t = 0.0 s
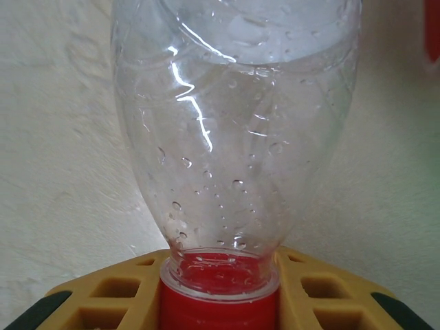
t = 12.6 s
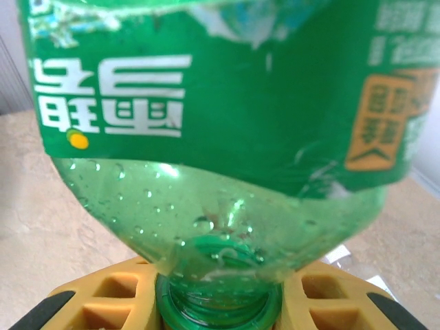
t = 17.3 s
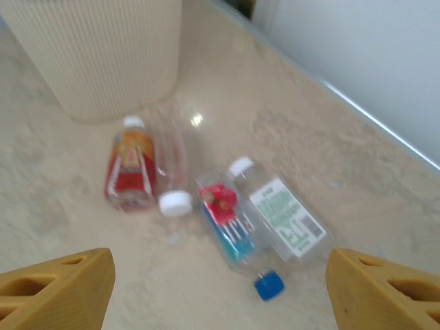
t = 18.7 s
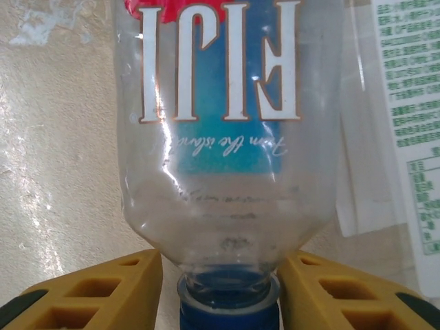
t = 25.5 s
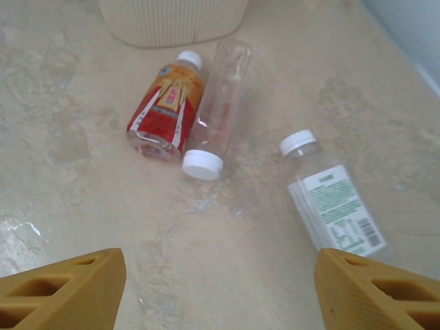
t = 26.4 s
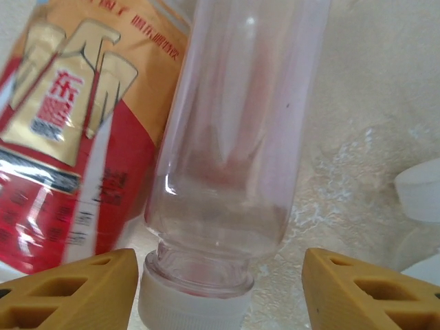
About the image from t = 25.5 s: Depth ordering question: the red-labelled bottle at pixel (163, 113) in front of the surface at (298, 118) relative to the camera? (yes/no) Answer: yes
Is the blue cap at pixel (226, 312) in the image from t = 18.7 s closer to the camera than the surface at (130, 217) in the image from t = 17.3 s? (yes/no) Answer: yes
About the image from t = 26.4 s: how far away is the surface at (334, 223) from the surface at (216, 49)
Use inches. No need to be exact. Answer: 4 inches
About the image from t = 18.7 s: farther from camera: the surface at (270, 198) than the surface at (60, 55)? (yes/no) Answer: no
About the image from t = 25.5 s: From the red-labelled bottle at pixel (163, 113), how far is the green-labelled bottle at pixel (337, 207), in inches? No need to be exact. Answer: 8 inches
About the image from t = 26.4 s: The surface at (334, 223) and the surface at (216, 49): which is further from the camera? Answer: the surface at (334, 223)
